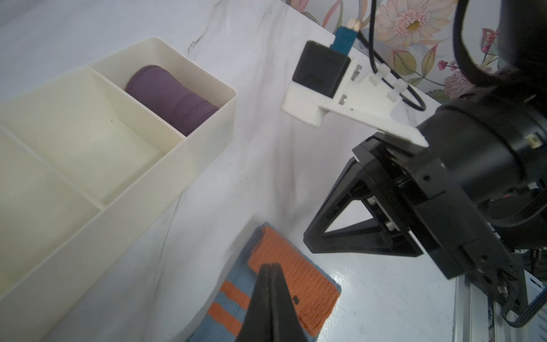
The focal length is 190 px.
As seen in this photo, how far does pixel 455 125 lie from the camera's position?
0.112 m

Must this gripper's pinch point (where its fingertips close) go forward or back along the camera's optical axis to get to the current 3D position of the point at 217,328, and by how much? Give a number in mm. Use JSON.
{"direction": "forward", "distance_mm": 60}

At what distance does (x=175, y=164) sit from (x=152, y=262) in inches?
3.40

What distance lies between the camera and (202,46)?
0.328m

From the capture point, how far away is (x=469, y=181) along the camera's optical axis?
10.5 centimetres

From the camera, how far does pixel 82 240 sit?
11.9 centimetres

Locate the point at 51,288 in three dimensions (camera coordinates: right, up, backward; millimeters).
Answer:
(-136, -71, -118)

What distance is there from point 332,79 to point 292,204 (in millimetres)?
143

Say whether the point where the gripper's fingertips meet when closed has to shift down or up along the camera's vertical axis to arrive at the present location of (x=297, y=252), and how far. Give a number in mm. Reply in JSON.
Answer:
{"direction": "down", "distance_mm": 24}

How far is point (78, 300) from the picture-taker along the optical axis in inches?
5.89

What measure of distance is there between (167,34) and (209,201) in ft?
0.947

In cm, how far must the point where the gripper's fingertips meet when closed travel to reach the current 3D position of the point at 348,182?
7.8

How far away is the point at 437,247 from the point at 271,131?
21.2cm

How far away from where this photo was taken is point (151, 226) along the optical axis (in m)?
0.185

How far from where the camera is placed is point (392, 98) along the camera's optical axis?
129 mm

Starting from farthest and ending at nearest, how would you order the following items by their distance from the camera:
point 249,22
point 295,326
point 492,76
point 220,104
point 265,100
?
1. point 249,22
2. point 265,100
3. point 220,104
4. point 492,76
5. point 295,326

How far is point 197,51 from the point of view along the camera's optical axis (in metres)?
0.320

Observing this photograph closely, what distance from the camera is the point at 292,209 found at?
0.744 feet

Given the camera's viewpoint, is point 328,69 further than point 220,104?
No

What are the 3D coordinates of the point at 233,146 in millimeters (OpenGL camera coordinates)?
(-49, 25, -249)

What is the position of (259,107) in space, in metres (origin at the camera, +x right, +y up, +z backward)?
(-0.018, 0.084, -0.291)

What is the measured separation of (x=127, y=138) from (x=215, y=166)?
101 mm

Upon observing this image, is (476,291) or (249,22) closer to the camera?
(476,291)

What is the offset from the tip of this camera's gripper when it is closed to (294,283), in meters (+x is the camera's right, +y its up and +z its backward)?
(0.021, -0.043, -0.071)

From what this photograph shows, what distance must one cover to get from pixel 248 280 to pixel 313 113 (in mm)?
147

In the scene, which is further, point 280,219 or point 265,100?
point 265,100

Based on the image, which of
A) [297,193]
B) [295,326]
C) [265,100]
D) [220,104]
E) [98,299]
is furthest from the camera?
[265,100]
